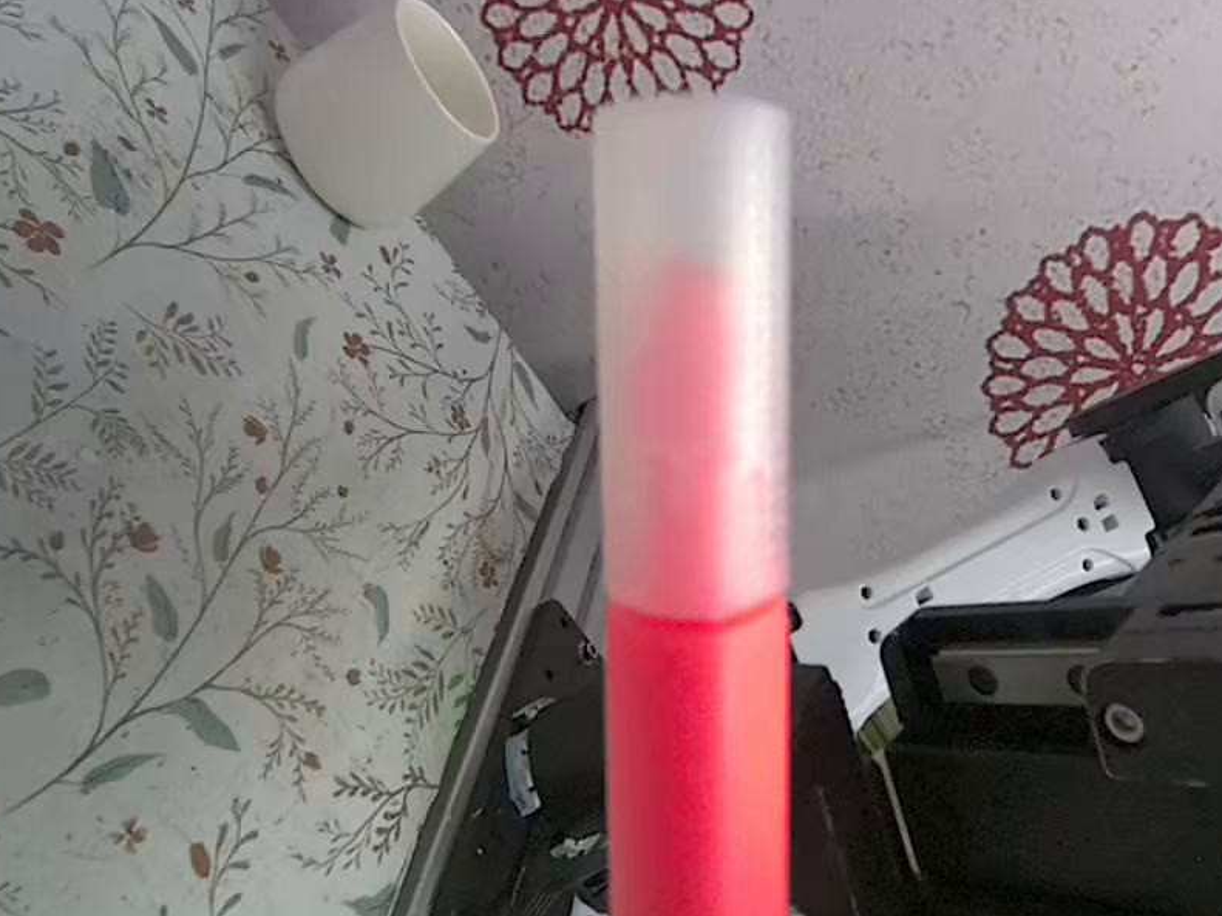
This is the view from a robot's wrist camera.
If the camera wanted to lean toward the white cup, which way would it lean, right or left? left
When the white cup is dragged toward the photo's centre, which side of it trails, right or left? left
